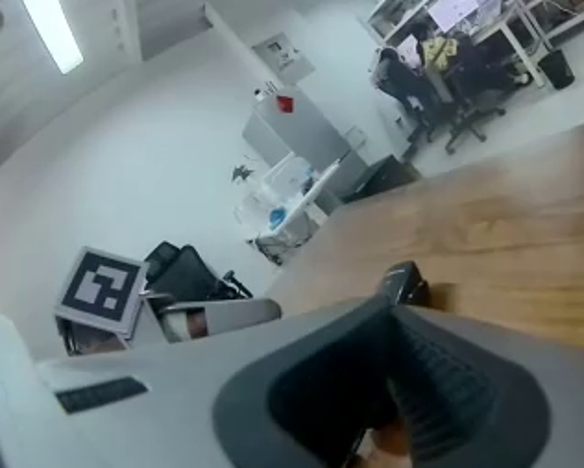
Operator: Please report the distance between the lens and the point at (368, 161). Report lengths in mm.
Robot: 2748 millimetres
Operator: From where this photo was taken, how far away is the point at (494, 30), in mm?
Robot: 1390 millimetres
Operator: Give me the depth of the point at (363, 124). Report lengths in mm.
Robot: 2794 millimetres
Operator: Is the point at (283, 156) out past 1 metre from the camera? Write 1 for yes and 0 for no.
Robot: 1
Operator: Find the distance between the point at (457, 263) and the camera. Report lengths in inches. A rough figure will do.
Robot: 12 inches
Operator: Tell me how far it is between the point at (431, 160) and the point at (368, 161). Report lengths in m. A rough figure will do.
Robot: 0.67 metres
